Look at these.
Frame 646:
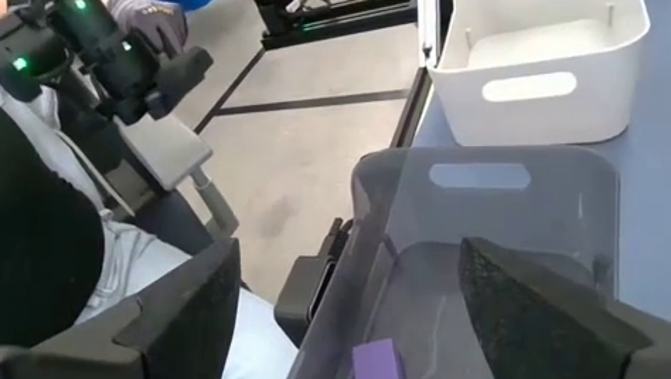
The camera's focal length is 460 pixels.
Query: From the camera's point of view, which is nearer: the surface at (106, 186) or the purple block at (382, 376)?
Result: the purple block at (382, 376)
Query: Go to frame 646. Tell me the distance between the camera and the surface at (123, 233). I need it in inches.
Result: 25.5 inches
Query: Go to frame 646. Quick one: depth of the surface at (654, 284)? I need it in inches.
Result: 10.3 inches
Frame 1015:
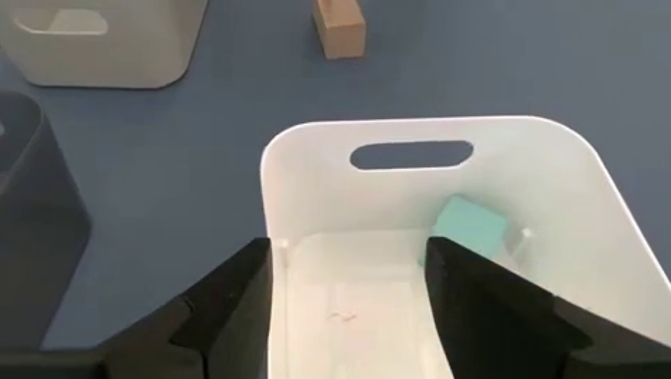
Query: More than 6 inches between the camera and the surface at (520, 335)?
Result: no
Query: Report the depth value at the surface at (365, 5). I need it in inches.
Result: 15.3 inches
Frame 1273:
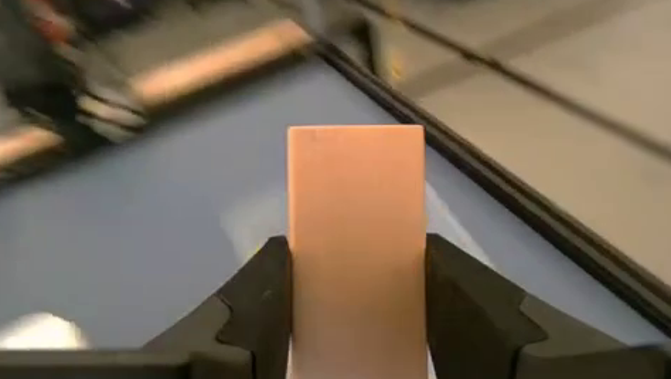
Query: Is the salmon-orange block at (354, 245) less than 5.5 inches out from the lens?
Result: yes
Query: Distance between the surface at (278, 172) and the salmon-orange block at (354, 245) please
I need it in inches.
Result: 15.7 inches
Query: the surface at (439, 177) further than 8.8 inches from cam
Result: yes
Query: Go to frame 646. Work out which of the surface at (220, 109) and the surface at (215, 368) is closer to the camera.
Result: the surface at (215, 368)
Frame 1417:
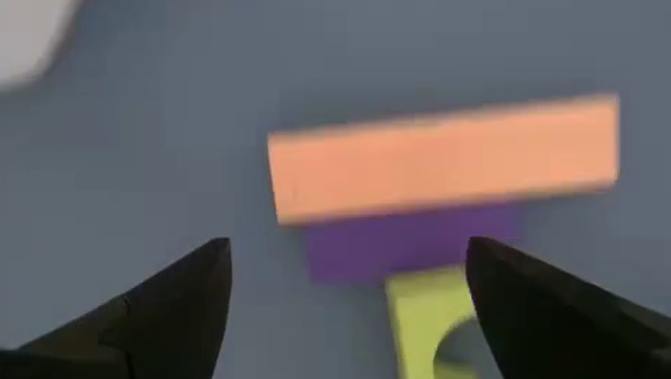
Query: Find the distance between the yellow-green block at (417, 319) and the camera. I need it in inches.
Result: 6.7 inches
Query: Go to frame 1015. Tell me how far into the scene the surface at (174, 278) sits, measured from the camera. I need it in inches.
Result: 9.4 inches
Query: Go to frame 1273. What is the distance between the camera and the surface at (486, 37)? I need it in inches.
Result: 87.6 inches
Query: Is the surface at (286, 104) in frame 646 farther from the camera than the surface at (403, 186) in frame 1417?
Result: yes
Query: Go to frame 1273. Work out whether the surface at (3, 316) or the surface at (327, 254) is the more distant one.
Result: the surface at (3, 316)
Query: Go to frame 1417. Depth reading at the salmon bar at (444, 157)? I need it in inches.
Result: 6.6 inches
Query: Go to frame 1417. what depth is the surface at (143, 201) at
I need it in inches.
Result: 7.1 inches
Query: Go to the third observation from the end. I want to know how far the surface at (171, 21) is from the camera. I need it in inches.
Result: 11.3 inches
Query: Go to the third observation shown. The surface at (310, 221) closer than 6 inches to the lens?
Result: yes
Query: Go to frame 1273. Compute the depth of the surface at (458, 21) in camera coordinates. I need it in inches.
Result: 94.7 inches
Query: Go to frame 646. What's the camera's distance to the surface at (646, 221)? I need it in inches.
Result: 11.3 inches
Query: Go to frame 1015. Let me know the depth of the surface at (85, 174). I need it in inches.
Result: 10.8 inches
